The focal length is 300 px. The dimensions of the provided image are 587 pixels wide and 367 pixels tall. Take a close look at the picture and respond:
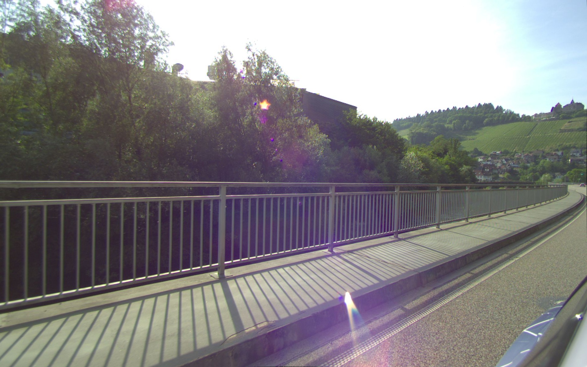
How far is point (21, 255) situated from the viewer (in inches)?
699

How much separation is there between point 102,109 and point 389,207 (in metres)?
15.4

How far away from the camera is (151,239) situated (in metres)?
21.3

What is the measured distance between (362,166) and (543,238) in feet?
102

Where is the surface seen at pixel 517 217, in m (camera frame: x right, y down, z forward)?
(8.24, 1.32, 10.99)

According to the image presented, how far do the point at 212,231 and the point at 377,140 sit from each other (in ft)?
108

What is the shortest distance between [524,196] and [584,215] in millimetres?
2343

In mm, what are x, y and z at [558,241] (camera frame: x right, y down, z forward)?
(6973, 1522, 7869)

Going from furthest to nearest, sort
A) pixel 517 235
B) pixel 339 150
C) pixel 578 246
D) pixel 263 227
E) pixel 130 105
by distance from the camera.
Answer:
pixel 339 150, pixel 263 227, pixel 130 105, pixel 517 235, pixel 578 246

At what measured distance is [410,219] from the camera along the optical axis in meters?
7.36

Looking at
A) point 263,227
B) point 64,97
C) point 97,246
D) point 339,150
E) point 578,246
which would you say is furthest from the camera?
point 339,150

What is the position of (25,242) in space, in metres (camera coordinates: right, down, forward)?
(-15.20, 3.45, 17.45)

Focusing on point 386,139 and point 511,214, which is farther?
point 386,139

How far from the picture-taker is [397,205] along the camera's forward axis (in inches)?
274

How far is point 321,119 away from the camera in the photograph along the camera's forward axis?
173 feet

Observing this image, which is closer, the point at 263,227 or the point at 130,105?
the point at 130,105

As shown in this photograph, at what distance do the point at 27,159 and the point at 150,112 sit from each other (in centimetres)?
572

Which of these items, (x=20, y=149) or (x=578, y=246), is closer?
(x=578, y=246)

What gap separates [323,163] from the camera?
2877cm

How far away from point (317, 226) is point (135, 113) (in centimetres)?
1819

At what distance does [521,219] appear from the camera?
10545mm

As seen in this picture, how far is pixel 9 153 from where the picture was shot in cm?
1538

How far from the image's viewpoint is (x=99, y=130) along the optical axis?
17.1 meters
